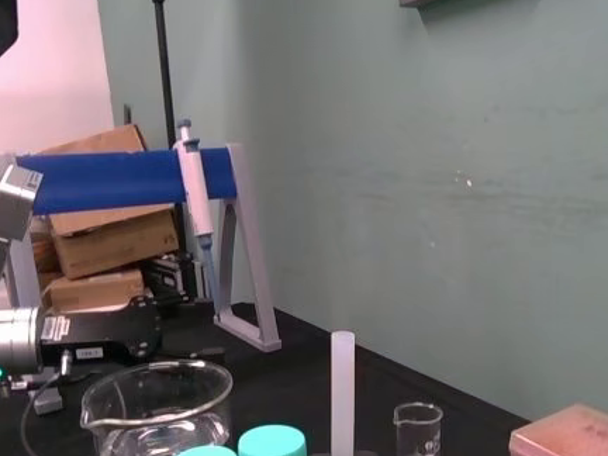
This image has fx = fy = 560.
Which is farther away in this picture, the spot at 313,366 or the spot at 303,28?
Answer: spot at 303,28
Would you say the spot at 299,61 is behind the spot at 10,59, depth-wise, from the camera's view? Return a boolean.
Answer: false
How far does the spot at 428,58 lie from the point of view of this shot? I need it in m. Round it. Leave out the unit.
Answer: 0.9
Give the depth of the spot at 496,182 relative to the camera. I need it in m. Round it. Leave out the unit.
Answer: 0.9
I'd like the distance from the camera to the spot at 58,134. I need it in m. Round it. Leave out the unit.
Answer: 2.5
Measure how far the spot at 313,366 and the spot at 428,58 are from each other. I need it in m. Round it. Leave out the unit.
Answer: 0.6
